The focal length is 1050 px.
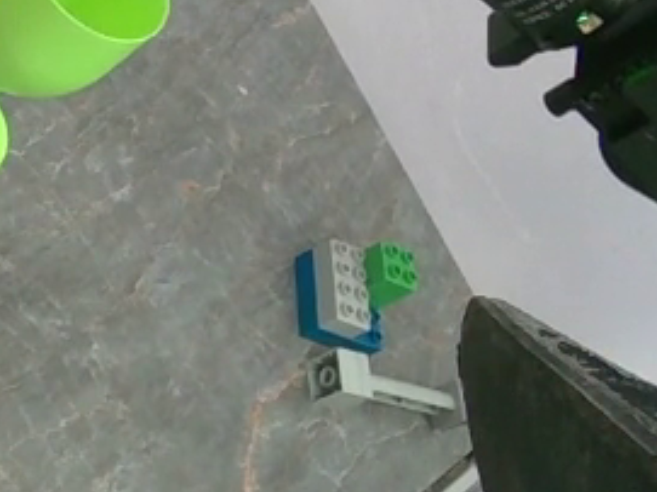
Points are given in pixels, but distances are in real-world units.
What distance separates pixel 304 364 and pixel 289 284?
0.06 metres

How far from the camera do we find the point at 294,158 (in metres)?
0.83

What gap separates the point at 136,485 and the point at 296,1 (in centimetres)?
48.1

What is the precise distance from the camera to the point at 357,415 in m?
0.76

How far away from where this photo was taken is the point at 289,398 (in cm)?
71.7

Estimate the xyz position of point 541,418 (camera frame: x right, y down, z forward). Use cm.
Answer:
(2.3, 1.9, 12.2)

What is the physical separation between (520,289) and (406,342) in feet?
0.51

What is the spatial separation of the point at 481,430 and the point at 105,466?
0.48 meters

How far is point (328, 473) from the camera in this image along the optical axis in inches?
28.17

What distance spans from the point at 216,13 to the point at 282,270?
22.2 centimetres

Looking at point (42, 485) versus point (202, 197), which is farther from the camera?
point (202, 197)

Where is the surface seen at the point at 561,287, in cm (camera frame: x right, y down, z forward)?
(19.1, 3.3, 92.3)

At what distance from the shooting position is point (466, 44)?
0.91 meters

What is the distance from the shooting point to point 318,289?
74.9cm

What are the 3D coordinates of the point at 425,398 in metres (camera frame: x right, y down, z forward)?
(0.067, 0.110, 0.786)

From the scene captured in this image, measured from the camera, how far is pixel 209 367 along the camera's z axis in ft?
2.22

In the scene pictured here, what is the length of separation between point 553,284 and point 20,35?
0.56 metres

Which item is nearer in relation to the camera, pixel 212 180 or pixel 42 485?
pixel 42 485

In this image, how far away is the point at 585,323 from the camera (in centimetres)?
92.1

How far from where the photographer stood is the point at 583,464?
4.40 inches
